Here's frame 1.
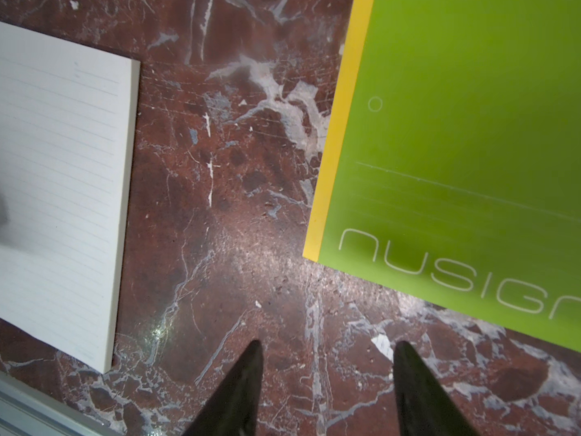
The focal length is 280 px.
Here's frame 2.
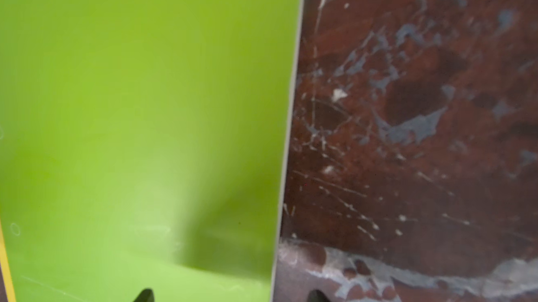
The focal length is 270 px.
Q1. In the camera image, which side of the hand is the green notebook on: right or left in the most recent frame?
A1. left

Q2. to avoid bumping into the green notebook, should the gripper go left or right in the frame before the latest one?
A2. left

